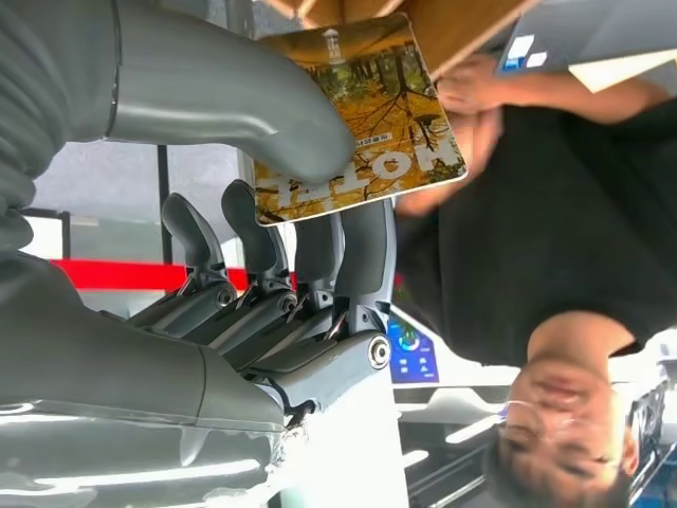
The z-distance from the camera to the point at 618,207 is 61.3 cm.
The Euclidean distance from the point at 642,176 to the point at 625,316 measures 19.0 cm.
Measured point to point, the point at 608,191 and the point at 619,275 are 11.8 cm apart.
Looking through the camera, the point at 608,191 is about 62.1 cm away.
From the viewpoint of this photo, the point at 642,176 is 60.2 cm away.
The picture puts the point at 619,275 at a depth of 59.8 cm.
